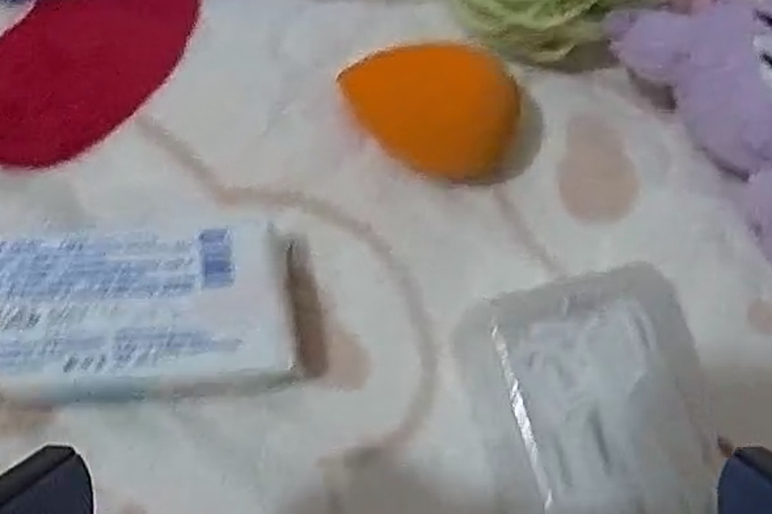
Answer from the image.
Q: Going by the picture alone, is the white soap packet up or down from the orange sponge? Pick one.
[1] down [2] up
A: [1]
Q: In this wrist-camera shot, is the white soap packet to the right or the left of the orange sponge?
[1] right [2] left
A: [2]
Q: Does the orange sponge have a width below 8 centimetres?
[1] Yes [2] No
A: [1]
